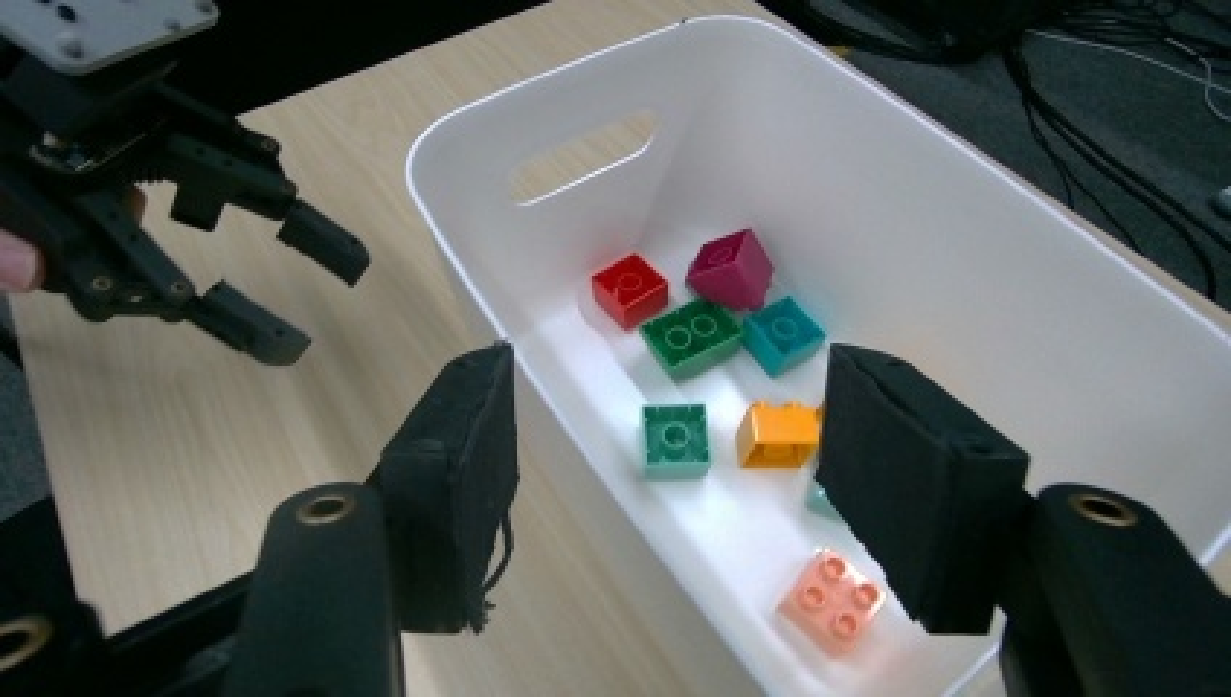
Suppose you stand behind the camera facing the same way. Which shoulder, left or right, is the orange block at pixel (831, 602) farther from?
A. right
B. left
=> B
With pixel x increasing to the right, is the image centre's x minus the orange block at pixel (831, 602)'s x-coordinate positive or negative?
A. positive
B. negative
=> B
